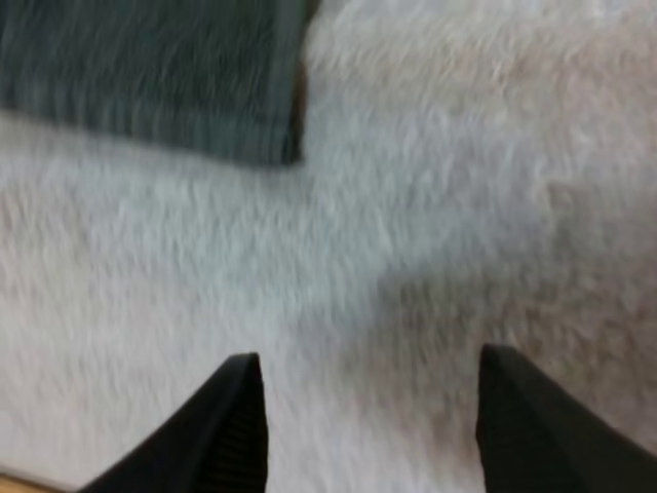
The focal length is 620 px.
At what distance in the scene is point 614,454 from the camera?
80mm

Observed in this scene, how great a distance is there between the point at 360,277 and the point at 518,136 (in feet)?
0.197

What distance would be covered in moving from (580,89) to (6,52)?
0.210 m

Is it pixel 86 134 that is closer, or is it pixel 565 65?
pixel 565 65

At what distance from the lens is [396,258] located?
18.2 cm

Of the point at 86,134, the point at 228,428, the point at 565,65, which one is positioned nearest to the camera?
the point at 228,428

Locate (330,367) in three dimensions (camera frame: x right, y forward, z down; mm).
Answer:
(-2, 194, 35)

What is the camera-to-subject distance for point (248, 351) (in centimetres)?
20.7

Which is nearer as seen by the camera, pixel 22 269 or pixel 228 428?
pixel 228 428

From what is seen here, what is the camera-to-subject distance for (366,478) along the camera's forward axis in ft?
0.625

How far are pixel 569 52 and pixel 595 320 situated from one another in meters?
0.068

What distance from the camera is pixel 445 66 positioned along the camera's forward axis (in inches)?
6.85

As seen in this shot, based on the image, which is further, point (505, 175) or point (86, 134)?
point (86, 134)

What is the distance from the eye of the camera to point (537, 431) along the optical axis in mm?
92

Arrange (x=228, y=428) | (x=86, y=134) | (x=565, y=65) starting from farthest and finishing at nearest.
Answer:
(x=86, y=134), (x=565, y=65), (x=228, y=428)

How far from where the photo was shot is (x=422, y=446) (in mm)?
182

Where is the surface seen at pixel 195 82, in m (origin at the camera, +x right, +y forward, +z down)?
(-0.047, 0.210, -0.058)

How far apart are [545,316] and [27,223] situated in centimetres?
19.8

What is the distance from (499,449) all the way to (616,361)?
6.1 cm

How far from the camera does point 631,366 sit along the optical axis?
156mm

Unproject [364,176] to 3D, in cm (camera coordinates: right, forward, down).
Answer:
(0.9, 18.6, -2.4)

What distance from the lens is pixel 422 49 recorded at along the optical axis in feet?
0.580

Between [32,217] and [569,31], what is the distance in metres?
0.203
